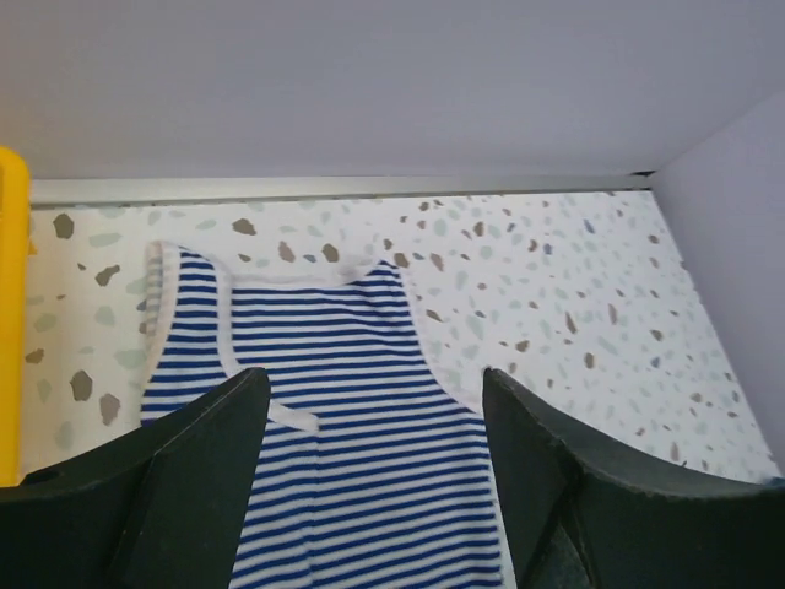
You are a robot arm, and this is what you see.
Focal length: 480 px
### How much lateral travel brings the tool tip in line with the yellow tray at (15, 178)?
Left 22.5 centimeters

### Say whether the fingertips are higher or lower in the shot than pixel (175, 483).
Higher

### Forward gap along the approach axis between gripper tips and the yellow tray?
16.7 centimeters

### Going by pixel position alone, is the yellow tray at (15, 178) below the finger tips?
No

